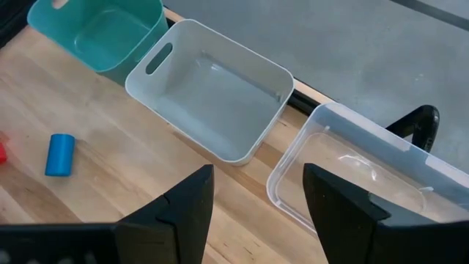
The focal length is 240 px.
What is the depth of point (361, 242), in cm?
6.4
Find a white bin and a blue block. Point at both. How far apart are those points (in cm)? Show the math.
White bin: pixel (217, 90), depth ≈ 38.9 cm
Blue block: pixel (61, 145), depth ≈ 35.5 cm
Offset in the image plane ≈ 25.0 cm
Depth offset = 38.9 − 35.5 = 3.4 cm
Straight-line distance = √(offset in the image plane² + depth offset²) = √(25.0² + 3.4²) = 25.2 cm
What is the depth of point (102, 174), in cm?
36.2
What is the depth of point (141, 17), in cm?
44.3
